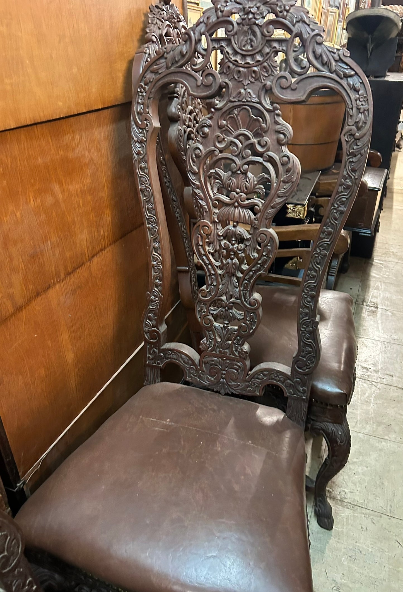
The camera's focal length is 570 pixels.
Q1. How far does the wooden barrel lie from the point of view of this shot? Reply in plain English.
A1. Relative to the camera, the wooden barrel sits at a depth of 2.63 metres.

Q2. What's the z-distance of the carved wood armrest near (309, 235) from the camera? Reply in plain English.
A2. The estimated depth of the carved wood armrest near (309, 235) from the camera is 2.26 metres.

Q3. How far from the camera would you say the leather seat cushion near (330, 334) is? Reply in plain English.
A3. The distance between the lens and the leather seat cushion near (330, 334) is 1.94 metres.

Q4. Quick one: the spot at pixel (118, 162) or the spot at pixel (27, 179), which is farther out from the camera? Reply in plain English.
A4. Depth comparison of the spot at pixel (27, 179) and the spot at pixel (118, 162): the farther is the spot at pixel (118, 162).

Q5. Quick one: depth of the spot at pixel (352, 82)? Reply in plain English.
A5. Seen from the camera, the spot at pixel (352, 82) lies at a depth of 1.45 metres.

